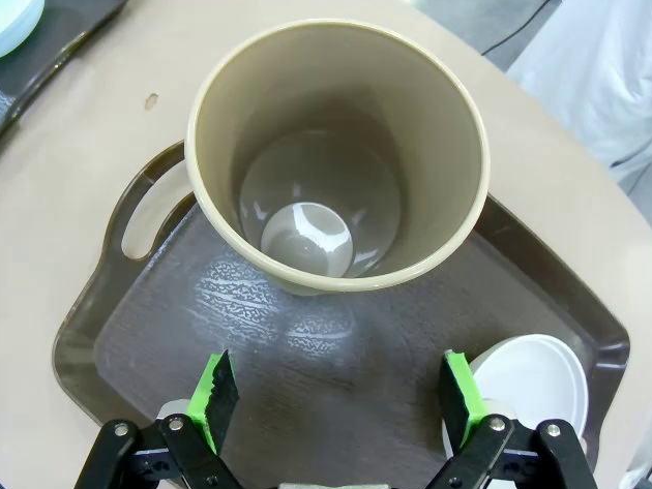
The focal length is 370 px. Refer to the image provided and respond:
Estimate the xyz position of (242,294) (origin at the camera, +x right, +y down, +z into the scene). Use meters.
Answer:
(-0.055, 0.033, 0.244)

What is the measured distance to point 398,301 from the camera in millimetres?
256

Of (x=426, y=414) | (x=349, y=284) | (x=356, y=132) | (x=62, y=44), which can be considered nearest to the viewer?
(x=349, y=284)

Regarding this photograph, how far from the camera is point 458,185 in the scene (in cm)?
11.5

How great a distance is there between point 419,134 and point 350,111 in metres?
0.033

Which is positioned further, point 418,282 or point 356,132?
point 418,282

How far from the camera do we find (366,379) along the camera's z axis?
0.797 ft

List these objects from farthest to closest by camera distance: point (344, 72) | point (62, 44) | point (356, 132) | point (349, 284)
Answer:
1. point (62, 44)
2. point (356, 132)
3. point (344, 72)
4. point (349, 284)

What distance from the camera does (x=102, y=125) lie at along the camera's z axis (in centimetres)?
26.0

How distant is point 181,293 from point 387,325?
14.2 centimetres

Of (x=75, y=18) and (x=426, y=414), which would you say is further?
(x=75, y=18)

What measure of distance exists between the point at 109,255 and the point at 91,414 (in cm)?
10.7

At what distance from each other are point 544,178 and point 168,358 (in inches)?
13.41

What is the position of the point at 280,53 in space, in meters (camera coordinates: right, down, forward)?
(-0.015, -0.064, 0.114)

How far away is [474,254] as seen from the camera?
0.271m

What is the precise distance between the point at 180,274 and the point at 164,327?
38 millimetres

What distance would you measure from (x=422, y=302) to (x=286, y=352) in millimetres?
101

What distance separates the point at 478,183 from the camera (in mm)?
102

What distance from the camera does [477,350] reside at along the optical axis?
0.256 meters

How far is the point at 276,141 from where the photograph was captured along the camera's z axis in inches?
6.68

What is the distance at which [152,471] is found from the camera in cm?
8.4

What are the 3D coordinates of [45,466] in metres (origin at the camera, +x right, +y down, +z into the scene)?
(-0.227, 0.177, 0.201)

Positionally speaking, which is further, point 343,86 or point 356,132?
point 356,132
